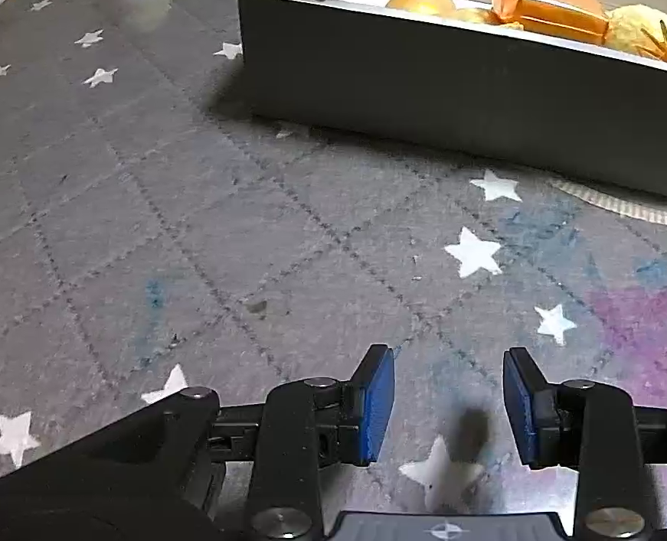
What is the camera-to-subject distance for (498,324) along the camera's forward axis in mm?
194

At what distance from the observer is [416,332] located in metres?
0.194

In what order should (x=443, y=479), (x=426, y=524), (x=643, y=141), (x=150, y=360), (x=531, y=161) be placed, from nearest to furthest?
(x=426, y=524) < (x=443, y=479) < (x=150, y=360) < (x=643, y=141) < (x=531, y=161)

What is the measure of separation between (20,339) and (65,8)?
0.332 m

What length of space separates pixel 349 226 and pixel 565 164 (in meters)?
0.102

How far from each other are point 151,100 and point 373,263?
0.170 meters

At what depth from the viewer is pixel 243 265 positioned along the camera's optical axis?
218mm

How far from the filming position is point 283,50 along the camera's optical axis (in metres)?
0.240

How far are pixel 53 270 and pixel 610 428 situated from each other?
21.5 centimetres

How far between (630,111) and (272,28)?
0.521 feet

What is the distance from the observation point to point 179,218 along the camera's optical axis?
0.774 ft

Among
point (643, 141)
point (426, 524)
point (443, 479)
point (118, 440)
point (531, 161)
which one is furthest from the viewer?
point (531, 161)

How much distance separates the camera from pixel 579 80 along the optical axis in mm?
202

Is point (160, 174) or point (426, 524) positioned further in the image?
point (160, 174)

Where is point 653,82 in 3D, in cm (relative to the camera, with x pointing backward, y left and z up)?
(-19.0, -12.5, 7.5)

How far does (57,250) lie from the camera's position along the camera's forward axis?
22.7 cm

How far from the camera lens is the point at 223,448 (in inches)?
3.79

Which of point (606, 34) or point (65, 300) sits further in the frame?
point (606, 34)

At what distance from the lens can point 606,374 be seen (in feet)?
0.581

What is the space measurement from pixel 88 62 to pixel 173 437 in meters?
0.326

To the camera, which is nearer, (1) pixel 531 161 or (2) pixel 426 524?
(2) pixel 426 524

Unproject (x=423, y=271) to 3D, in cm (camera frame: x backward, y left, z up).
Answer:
(-21.2, -3.4, 0.0)

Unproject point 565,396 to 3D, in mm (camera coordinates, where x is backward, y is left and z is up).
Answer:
(-103, -44, -26)
